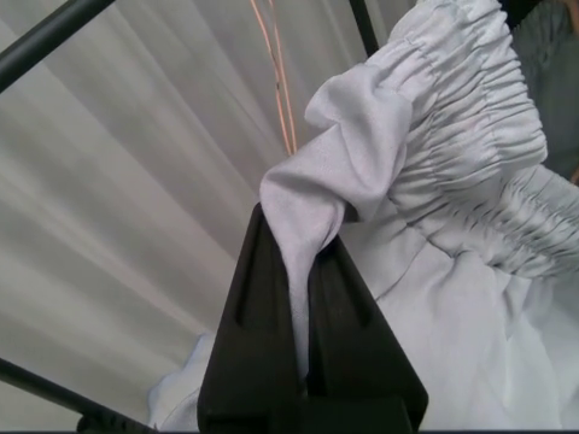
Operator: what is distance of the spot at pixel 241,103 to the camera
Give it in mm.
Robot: Looks like 1229 millimeters.
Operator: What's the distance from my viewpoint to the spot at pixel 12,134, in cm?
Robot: The camera is 83 centimeters from the spot at pixel 12,134.
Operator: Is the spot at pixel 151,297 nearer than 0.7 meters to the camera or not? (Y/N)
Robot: N
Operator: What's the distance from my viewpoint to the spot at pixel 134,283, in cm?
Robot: I'd say 117 centimeters.
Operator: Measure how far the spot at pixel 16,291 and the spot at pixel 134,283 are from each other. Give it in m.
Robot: Straight line: 0.32 meters.
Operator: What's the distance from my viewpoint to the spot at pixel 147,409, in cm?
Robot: It's 132 centimeters away.
